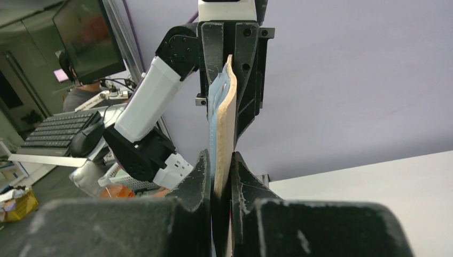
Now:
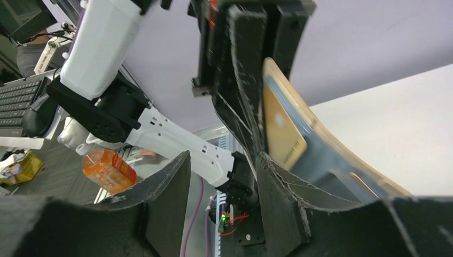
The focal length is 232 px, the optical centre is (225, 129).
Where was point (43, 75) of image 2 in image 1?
[96, 110]
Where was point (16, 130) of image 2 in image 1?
[59, 151]
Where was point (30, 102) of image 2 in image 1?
[79, 129]
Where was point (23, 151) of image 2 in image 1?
[24, 187]
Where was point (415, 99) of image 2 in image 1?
[421, 177]
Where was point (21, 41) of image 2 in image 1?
[84, 83]
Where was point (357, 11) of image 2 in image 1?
[363, 95]
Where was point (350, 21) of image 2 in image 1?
[358, 102]
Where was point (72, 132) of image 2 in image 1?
[85, 171]
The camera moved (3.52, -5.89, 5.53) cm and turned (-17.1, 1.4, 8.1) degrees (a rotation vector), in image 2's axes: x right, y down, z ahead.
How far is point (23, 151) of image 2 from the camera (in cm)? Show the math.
Match in image 1: (24, 187)
Lens distortion: small
Corrected for the turn = (24, 187) rotated by (17.1, -1.4, -8.1) degrees = (29, 144)
Shift in y = 144 - 151 = -7 px, too small to triangulate
Depth ≈ 289.2 cm
